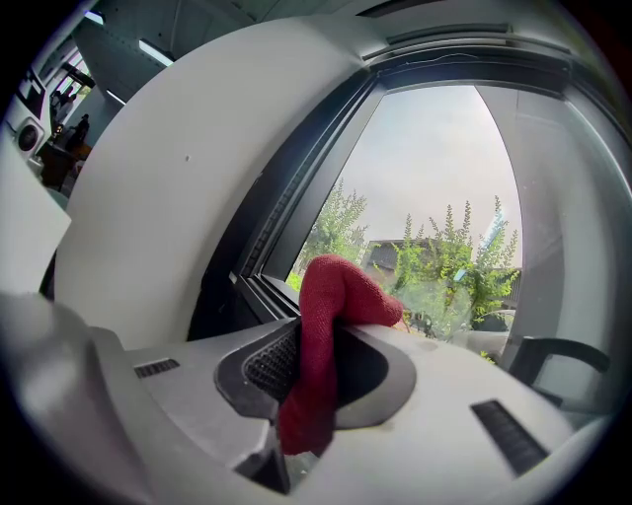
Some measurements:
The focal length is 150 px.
the red cloth near (326,335)/pixel (255,138) farther from lens:
pixel (255,138)
more distant of pixel (397,333) / pixel (336,122):
pixel (336,122)
pixel (299,144) depth from viewpoint:
248 mm
depth at pixel (325,334):
83 mm
true distance the red cloth near (326,335) to pixel (325,334):
1 mm
pixel (269,318) depth from viewpoint:
132 mm
